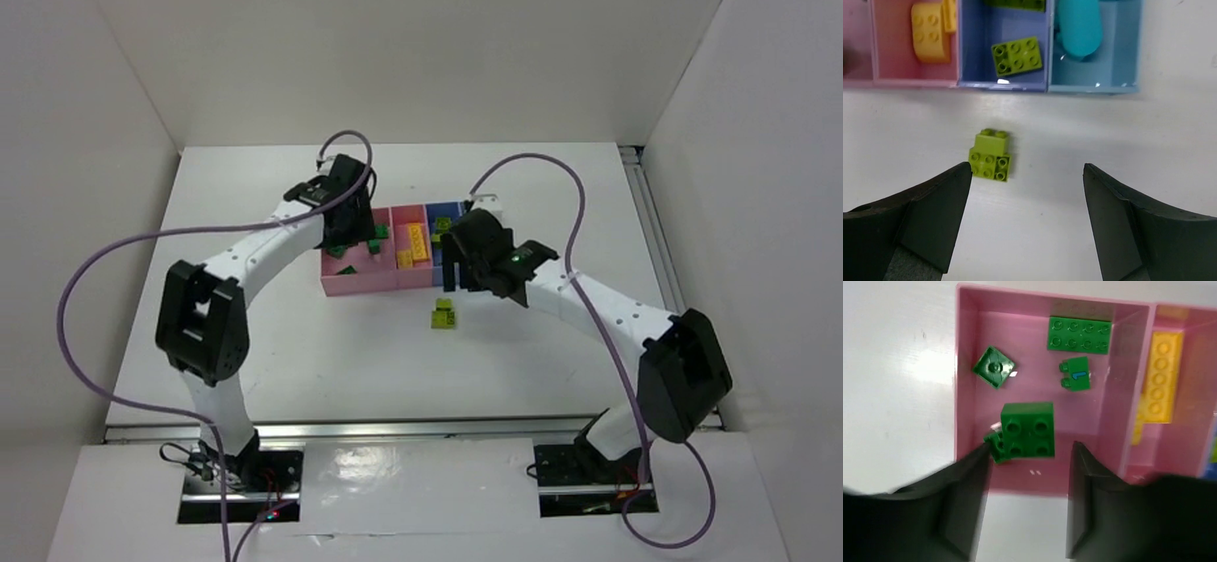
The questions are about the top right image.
Seen from the camera, the lime brick at (1016, 56) lies at a depth of 23.3 cm.
The lime brick at (1016, 56) lies at a distance from the loose lime lego at (990, 159) of about 11.2 cm.
Of the loose lime lego at (990, 159) and the point at (1096, 42), the more remote from the camera is the loose lime lego at (990, 159).
